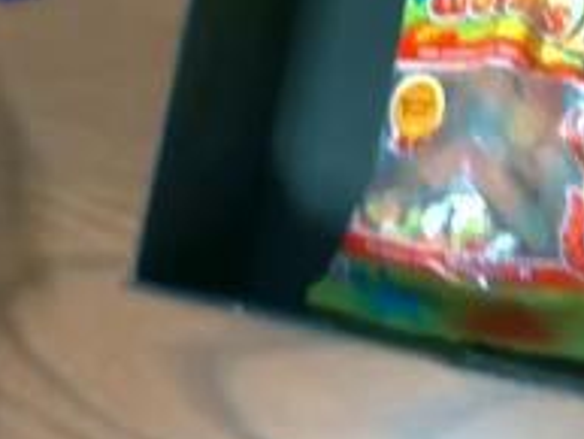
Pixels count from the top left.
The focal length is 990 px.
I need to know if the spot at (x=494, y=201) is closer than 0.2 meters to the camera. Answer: no
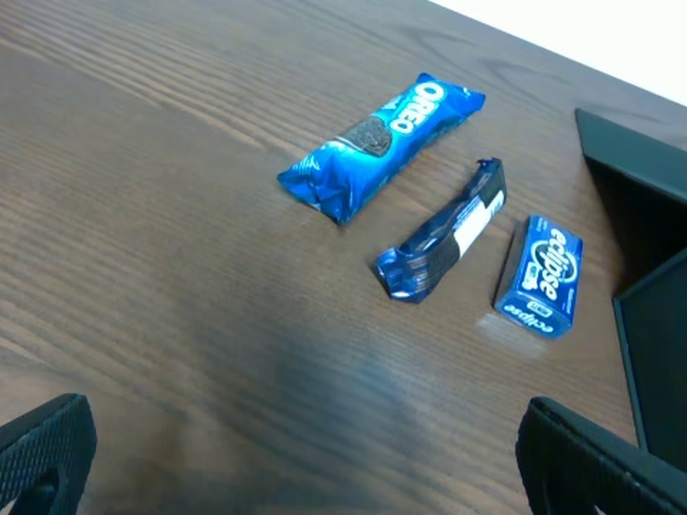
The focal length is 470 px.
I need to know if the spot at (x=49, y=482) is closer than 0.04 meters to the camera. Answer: no
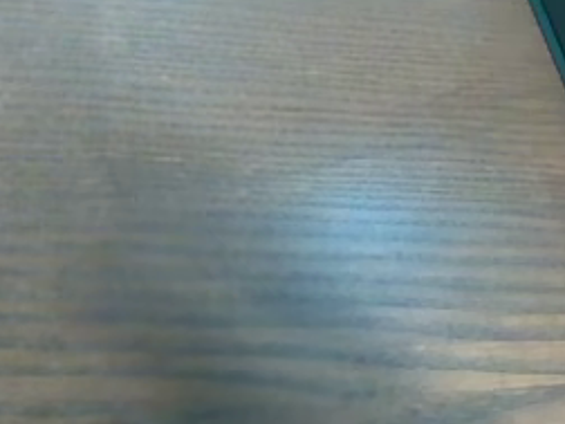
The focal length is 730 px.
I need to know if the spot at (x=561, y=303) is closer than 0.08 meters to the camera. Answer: no
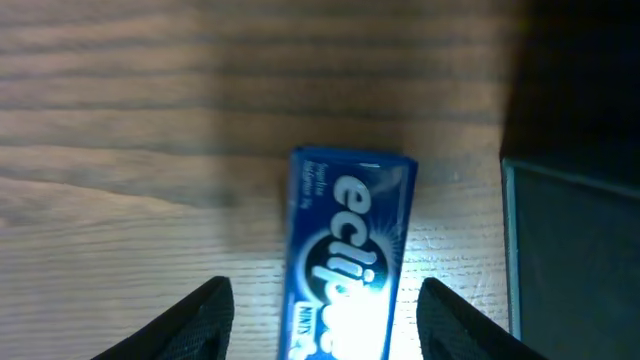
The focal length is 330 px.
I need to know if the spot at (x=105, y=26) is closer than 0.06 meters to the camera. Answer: no
